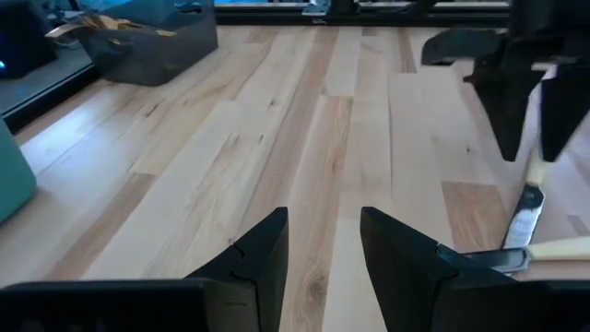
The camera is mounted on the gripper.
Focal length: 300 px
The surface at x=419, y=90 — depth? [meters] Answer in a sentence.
Seen from the camera, the surface at x=419, y=90 lies at a depth of 0.392 m.

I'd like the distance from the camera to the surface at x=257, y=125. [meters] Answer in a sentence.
The camera depth at the surface at x=257, y=125 is 0.349 m.

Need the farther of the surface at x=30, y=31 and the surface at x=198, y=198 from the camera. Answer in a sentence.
For the surface at x=30, y=31 versus the surface at x=198, y=198, the deeper object is the surface at x=30, y=31.

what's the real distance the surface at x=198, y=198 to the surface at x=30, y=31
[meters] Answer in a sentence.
Taking depth into account, the surface at x=198, y=198 and the surface at x=30, y=31 are 3.455 m apart.

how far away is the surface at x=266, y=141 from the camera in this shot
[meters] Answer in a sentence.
The camera sees the surface at x=266, y=141 at a depth of 0.325 m.

